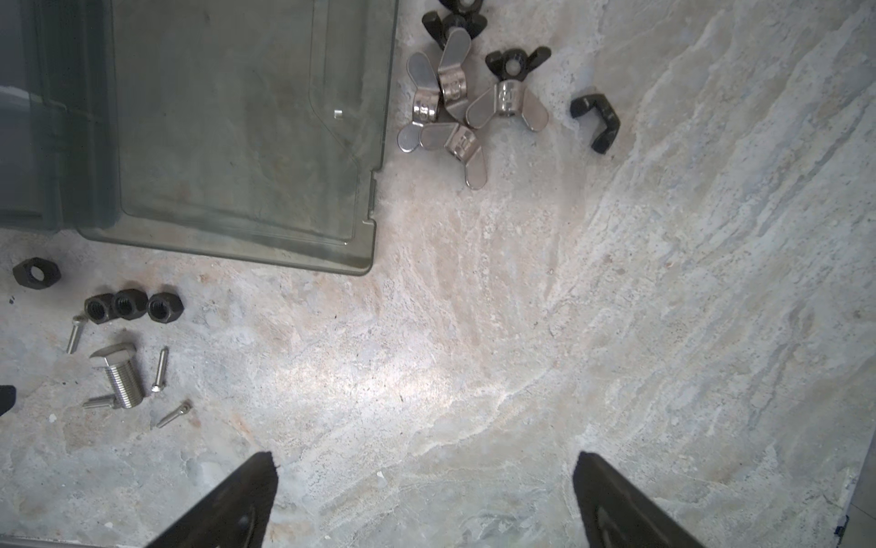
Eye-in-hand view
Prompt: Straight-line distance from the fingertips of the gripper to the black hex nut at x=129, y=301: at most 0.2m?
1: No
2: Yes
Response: 1: No

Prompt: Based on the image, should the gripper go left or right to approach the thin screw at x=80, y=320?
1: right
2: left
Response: 2: left

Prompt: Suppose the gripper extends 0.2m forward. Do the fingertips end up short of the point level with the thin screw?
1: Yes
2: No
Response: 2: No

